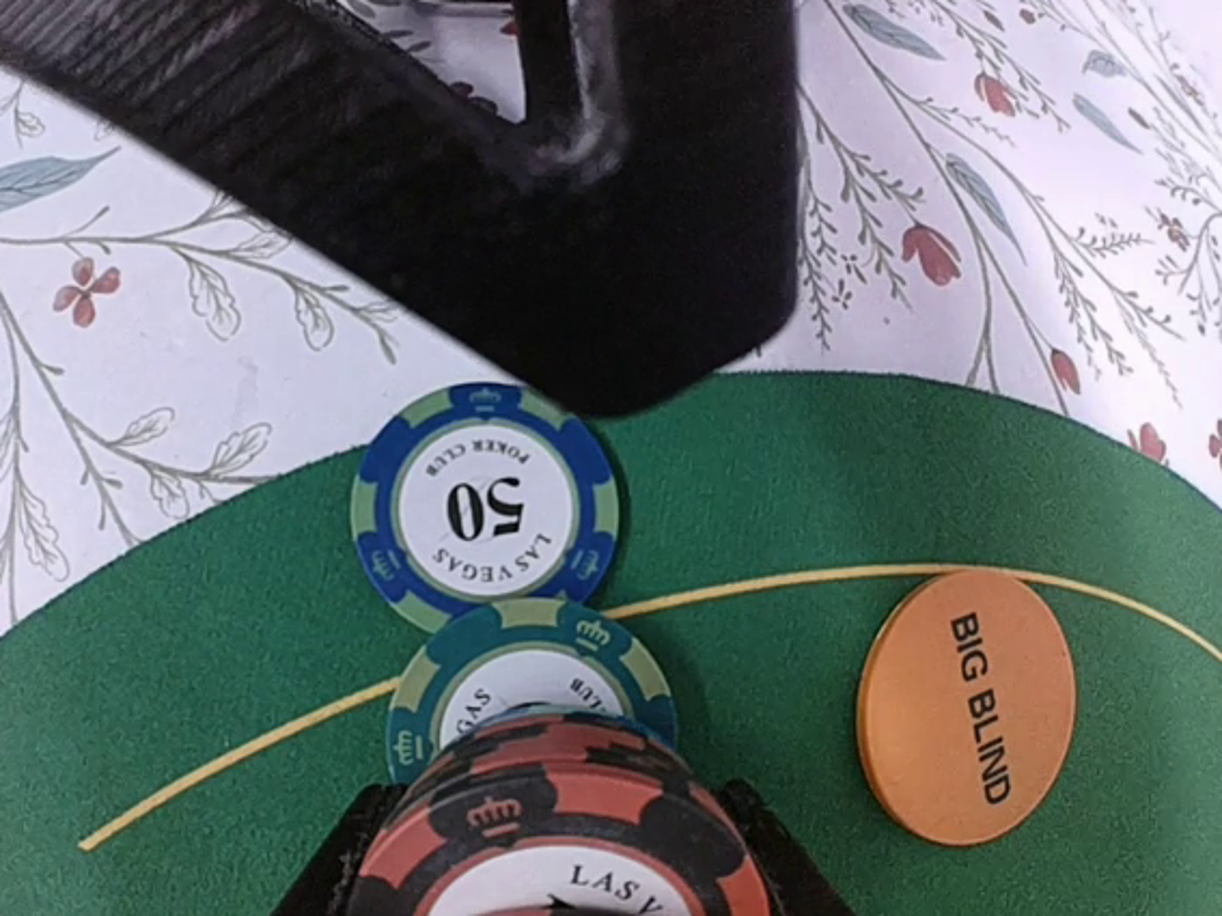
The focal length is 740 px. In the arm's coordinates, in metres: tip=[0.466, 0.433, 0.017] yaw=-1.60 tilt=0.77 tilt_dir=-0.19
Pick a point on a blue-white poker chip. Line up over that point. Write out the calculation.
Blue-white poker chip: at (485, 490)
Where the gripper would land: (558, 817)
Offset right in the image ≈ -0.009 m
Offset up in the image ≈ 0.048 m
Image right, in the arm's axes = (cos(yaw), sin(yaw)) = (cos(-1.60), sin(-1.60)) = (-0.029, -1.000)
Image up, in the arm's axes = (-sin(yaw), cos(yaw)) = (1.000, -0.029)
Move = offset right × image right + offset up × image up = -0.009 × (-0.029, -1.000) + 0.048 × (1.000, -0.029) = (0.048, 0.008) m
New position = tip + move = (0.466, 0.433) + (0.048, 0.008) = (0.514, 0.441) m
Distance to move = √(0.048² + 0.008²) = 0.049 m
Lined up to begin with (within 0.02 m)? 0.049 ≥ 0.02, so no
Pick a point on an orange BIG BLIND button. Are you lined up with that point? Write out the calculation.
Orange BIG BLIND button: at (968, 682)
Where the gripper would land: (558, 817)
Offset right in the image ≈ 0.072 m
Offset up in the image ≈ 0.013 m
Image right, in the arm's axes = (cos(yaw), sin(yaw)) = (cos(-1.60), sin(-1.60)) = (-0.029, -1.000)
Image up, in the arm's axes = (-sin(yaw), cos(yaw)) = (1.000, -0.029)
Move = offset right × image right + offset up × image up = 0.072 × (-0.029, -1.000) + 0.013 × (1.000, -0.029) = (0.011, -0.072) m
New position = tip + move = (0.466, 0.433) + (0.011, -0.072) = (0.477, 0.361) m
Distance to move = √(0.011² + (-0.072)²) = 0.073 m
Lined up (within 0.02 m)? 0.073 ≥ 0.02, so no
